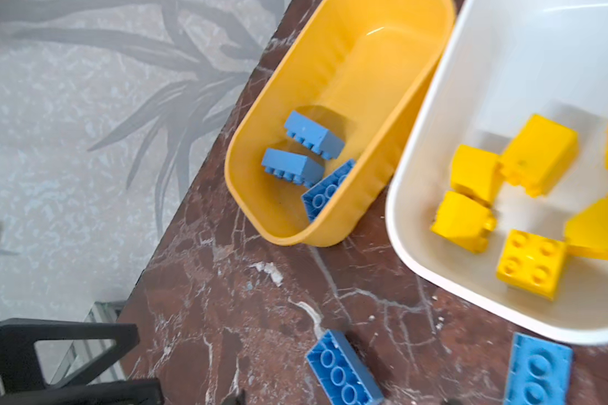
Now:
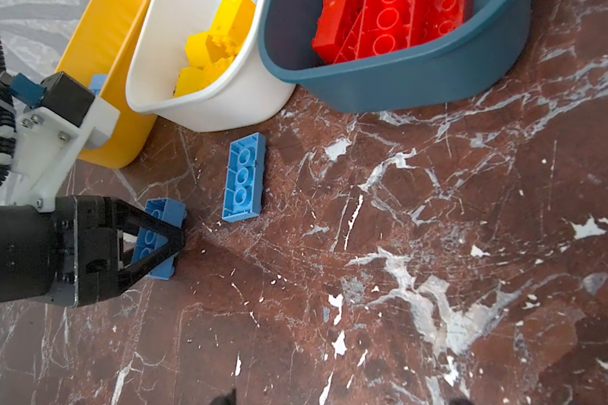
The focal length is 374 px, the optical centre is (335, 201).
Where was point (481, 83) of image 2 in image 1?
out of view
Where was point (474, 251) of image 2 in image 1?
out of view
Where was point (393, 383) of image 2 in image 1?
out of view
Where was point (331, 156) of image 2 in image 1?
out of view
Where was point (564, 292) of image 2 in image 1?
out of view
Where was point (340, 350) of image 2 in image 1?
out of view
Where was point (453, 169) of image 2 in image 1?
out of view
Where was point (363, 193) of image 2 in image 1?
out of view
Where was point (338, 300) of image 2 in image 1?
out of view
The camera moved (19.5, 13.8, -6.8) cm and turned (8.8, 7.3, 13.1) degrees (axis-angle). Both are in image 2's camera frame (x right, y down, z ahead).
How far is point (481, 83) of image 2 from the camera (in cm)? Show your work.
Match in image 1: out of view, so can't triangulate
Depth by eye ≈ 20.4 cm
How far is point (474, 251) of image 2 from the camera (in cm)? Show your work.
Match in image 1: out of view, so can't triangulate
Depth by eye ≈ 19.7 cm
